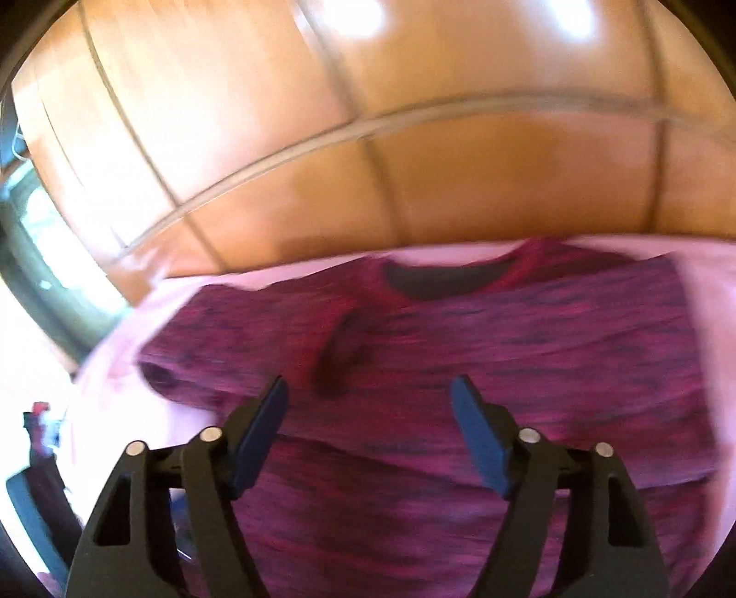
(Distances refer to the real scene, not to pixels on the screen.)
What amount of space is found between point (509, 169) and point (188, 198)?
527mm

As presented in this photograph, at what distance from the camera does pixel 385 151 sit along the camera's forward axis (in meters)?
0.300

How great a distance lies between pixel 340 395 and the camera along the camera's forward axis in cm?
17.7

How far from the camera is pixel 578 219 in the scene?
10.97 inches

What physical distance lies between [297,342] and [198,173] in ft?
1.239

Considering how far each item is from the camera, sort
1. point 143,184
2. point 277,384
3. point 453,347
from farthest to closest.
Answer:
point 143,184 > point 453,347 > point 277,384

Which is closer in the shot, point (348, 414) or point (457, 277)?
point (348, 414)

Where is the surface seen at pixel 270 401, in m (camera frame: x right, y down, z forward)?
(-0.034, 0.032, 0.093)

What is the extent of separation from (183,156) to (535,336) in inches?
21.09

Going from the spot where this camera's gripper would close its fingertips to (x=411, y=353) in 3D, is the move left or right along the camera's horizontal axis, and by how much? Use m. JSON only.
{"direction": "right", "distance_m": 0.029}

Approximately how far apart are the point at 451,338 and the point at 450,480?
0.293 feet

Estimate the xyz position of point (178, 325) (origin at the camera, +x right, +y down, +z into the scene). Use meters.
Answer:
(-0.217, 0.017, 0.277)

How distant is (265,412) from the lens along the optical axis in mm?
88

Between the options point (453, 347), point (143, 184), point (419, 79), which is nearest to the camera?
point (453, 347)

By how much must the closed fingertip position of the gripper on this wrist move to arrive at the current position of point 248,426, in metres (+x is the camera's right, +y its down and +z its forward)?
(-0.038, 0.000, -0.051)

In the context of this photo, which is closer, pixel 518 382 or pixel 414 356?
pixel 518 382

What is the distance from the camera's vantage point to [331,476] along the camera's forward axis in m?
0.154

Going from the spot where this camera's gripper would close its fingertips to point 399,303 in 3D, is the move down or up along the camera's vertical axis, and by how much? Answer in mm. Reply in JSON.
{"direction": "up", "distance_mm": 42}

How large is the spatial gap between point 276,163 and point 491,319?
1.123 feet

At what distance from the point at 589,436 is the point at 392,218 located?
34.1cm

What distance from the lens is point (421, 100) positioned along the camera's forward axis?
0.790 feet

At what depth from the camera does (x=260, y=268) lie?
526 mm

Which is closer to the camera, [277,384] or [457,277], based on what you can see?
[277,384]

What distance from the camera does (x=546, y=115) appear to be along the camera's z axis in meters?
0.204

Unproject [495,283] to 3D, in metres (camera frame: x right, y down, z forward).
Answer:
(0.102, -0.021, 0.206)

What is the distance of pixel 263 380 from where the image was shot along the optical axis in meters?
0.204

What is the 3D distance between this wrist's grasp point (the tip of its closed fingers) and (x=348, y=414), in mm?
46
